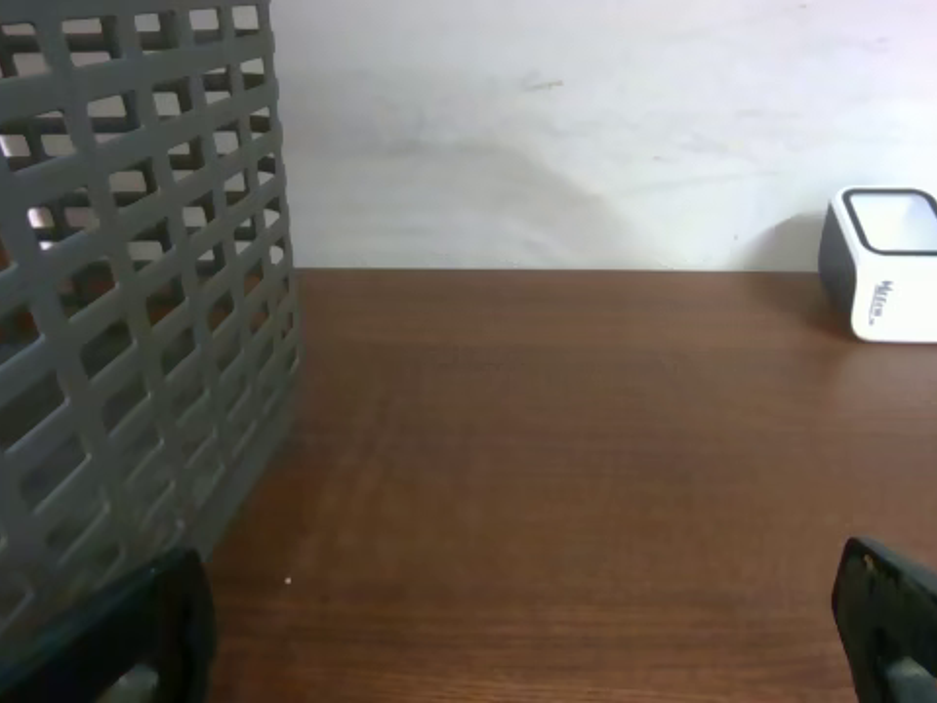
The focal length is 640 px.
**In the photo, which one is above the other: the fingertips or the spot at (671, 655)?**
The fingertips

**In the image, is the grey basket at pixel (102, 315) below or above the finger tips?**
Above

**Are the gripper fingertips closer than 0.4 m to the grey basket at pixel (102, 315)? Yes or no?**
Yes

